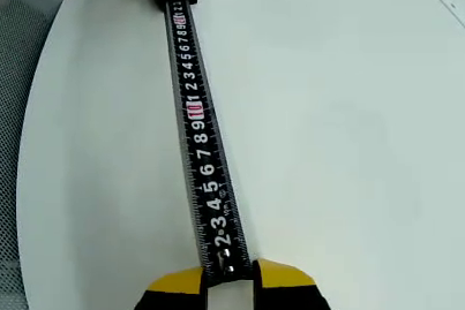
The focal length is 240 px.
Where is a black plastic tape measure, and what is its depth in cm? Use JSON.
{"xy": [222, 244], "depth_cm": 11.8}
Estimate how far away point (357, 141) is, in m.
0.149
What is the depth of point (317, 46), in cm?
18.0
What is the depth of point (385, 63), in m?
0.173
